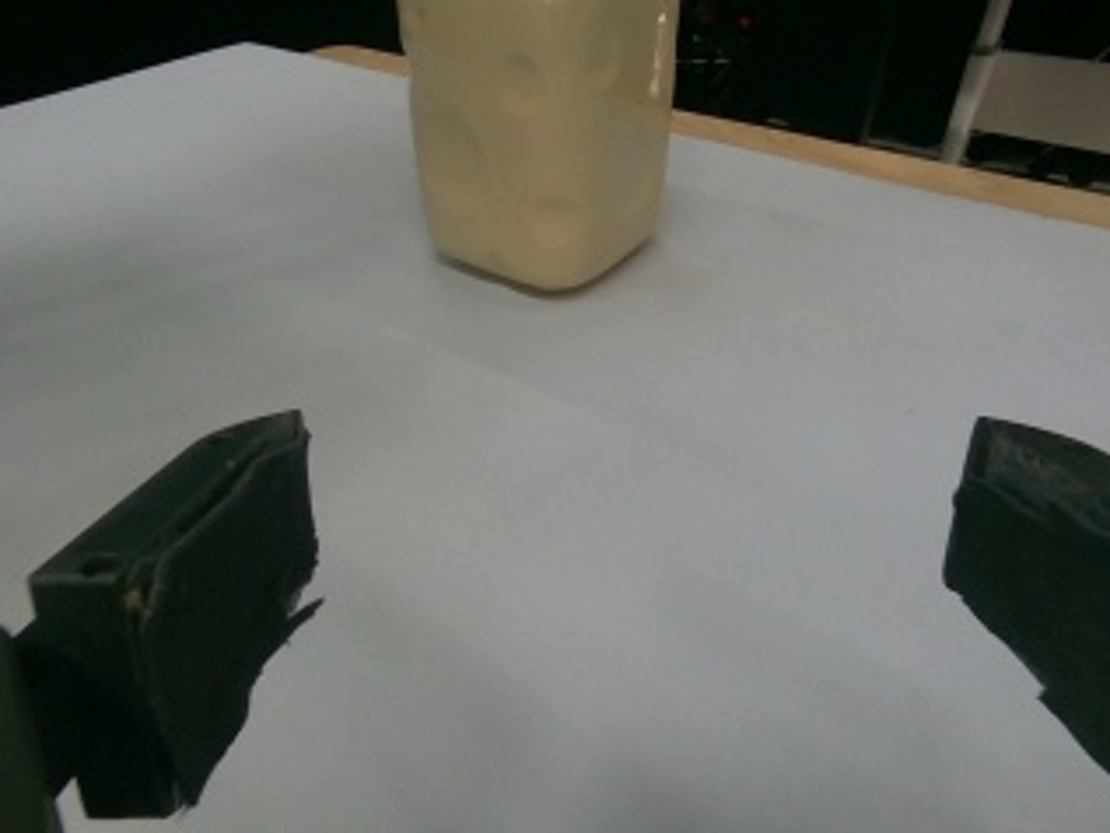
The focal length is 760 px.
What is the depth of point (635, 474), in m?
0.23
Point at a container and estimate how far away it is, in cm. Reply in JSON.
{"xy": [544, 138], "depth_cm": 25.8}
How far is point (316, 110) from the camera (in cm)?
48.8
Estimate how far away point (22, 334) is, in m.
0.29
